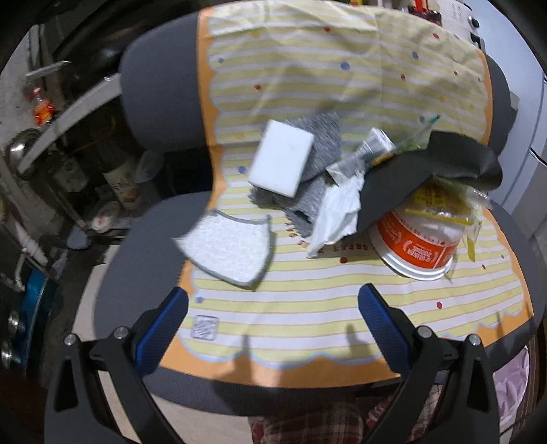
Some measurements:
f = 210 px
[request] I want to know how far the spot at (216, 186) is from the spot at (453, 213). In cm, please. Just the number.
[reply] 37.9
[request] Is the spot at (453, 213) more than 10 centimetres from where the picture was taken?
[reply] Yes
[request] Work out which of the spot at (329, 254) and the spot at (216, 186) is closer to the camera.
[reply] spot at (329, 254)
